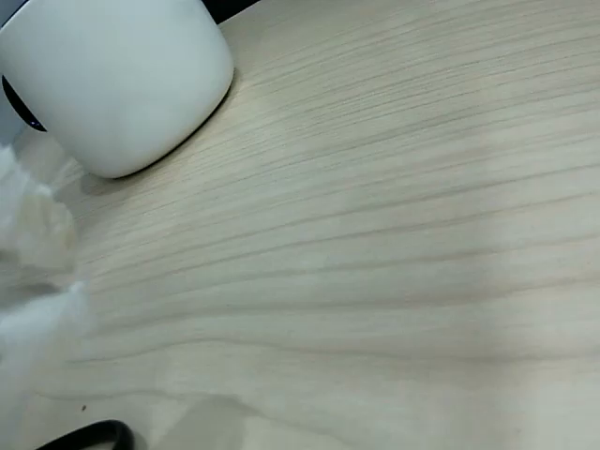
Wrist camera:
Q: If I'm looking through this camera, how far away is the surface at <24, 37> (inches)?
A: 2.8 in
Q: what depth is the surface at <381, 201> at
Report lengths in inches.
A: 2.4 in
Q: Tell me how far into the scene the surface at <194, 103> sits, measured from the camera. Report lengths in inches.
A: 3.8 in
Q: Would you say the surface at <271, 292> sits under 1.1 in away from the camera?
A: No
Q: What's the depth to the surface at <227, 204> (inches)?
A: 3.1 in
Q: Is it the case that the surface at <491, 202> lies farther from the camera than the surface at <112, 129>?
A: No
